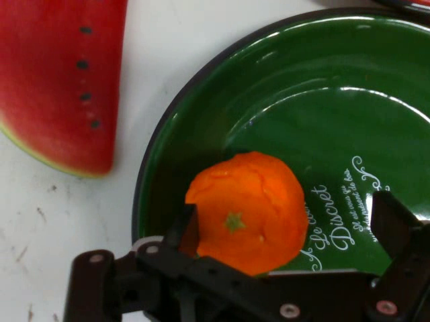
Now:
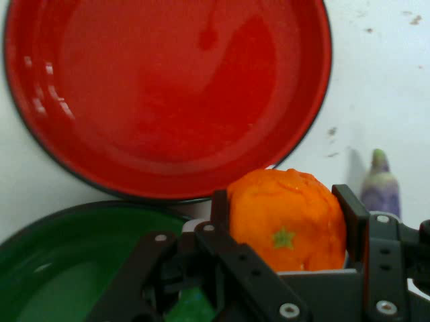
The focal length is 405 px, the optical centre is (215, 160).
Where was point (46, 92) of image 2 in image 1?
out of view
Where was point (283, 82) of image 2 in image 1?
out of view
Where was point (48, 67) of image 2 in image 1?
out of view
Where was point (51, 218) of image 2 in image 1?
[296, 22]
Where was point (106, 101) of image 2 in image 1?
out of view
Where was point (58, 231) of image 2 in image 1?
[298, 46]
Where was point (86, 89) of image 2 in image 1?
out of view
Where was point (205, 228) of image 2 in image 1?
on the gripper
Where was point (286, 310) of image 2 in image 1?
on the gripper
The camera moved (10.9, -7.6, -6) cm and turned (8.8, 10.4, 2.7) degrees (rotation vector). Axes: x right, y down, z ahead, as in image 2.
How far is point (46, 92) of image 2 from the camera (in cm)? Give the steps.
Match in image 1: out of view, so can't triangulate
Depth by eye ≈ 30.6 cm
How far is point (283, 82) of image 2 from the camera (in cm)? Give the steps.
Match in image 1: out of view, so can't triangulate
Depth by eye ≈ 33.4 cm
